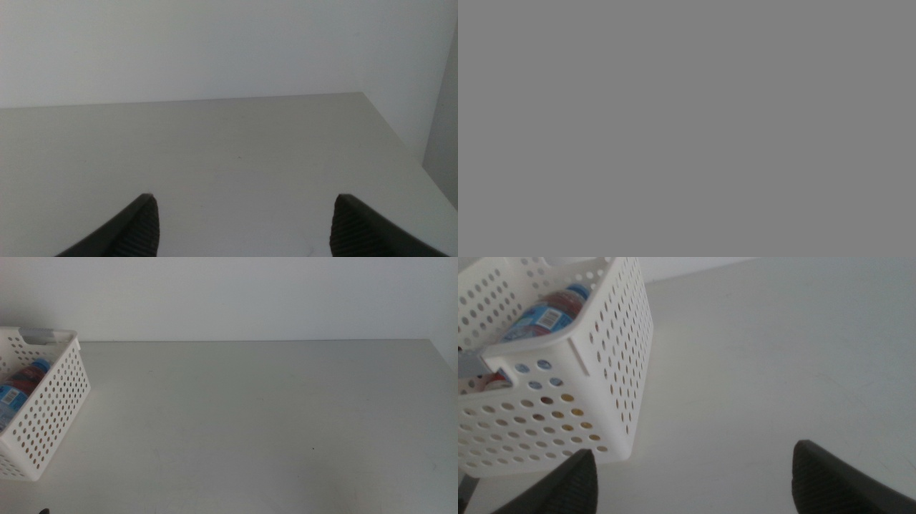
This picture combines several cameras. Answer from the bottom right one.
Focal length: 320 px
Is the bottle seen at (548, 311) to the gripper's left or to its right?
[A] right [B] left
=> B
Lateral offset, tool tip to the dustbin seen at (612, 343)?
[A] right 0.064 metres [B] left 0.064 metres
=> B
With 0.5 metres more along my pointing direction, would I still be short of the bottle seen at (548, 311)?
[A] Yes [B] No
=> B
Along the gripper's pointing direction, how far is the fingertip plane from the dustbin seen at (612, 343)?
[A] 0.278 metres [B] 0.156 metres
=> B
